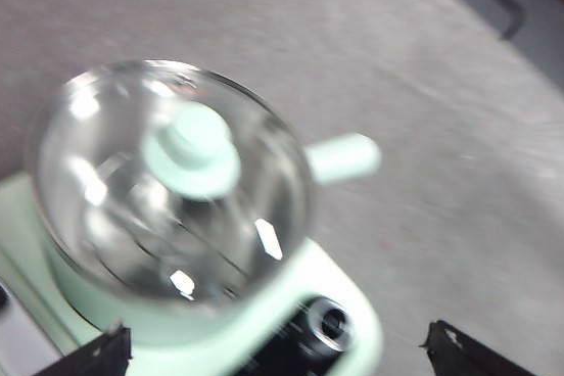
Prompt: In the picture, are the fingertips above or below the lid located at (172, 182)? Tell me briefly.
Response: In the picture, the fingertips are below the lid located at (172, 182).

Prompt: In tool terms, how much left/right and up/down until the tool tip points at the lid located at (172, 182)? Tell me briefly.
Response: Just 56 millimetres to the left and 9 millimetres up.

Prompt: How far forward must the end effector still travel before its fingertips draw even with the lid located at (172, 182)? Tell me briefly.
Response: About 125 millimetres.

